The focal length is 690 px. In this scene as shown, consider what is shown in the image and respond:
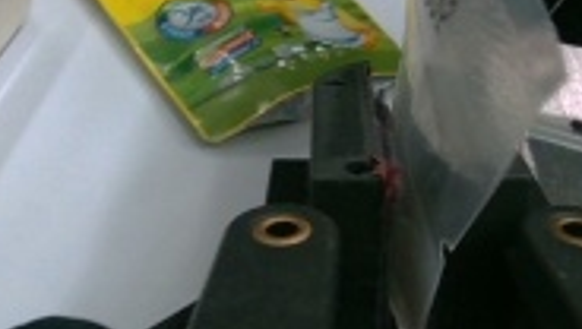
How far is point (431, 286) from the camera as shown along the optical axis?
0.276 ft

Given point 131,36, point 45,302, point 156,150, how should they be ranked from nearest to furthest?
1. point 45,302
2. point 156,150
3. point 131,36

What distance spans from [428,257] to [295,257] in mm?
22

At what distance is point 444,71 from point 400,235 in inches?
0.95

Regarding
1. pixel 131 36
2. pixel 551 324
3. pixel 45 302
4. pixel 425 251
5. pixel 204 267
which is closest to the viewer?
pixel 551 324

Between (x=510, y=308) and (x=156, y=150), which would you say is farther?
(x=156, y=150)

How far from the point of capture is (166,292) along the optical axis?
0.915 feet

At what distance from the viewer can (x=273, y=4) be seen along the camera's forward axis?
389 millimetres

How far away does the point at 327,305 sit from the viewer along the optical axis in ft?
0.208

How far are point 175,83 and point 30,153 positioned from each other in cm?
7.7

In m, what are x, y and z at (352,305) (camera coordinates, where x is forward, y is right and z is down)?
(0.084, 0.008, 0.017)

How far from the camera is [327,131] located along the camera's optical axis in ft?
0.306

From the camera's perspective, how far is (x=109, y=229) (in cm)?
29.4

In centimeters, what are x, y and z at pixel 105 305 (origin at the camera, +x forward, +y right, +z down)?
(27.0, -7.0, 5.3)

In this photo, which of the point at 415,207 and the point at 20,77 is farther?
the point at 20,77

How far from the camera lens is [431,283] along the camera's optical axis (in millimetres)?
84

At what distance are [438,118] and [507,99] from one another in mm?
13

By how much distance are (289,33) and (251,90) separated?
4.7 cm

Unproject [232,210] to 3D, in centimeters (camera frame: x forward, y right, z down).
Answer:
(31.4, -2.6, 2.0)

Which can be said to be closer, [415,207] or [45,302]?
[415,207]

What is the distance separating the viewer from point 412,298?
3.47 inches

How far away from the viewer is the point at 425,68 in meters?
0.082

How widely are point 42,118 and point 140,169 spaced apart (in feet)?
0.180
